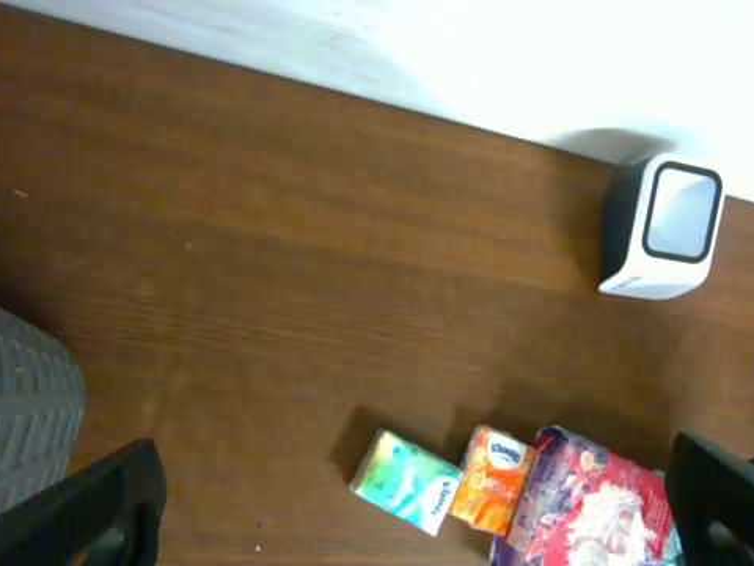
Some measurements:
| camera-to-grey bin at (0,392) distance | 22cm |
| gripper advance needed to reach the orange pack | 25cm |
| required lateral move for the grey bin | Left |
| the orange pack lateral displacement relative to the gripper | Right: 7cm |
